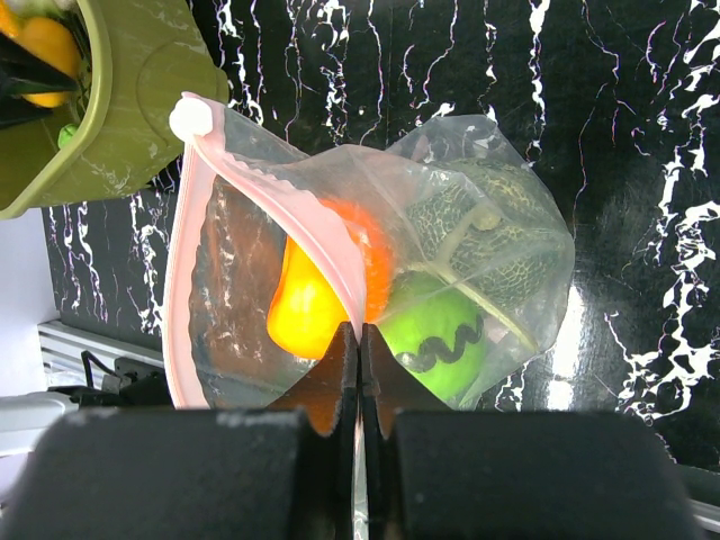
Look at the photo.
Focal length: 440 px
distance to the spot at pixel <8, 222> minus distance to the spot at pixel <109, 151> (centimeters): 29
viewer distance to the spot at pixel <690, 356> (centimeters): 35
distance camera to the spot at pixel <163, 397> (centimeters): 59
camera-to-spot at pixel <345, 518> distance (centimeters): 7
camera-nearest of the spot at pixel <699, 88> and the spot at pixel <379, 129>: spot at pixel <699, 88>
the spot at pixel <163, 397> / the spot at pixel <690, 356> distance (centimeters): 59
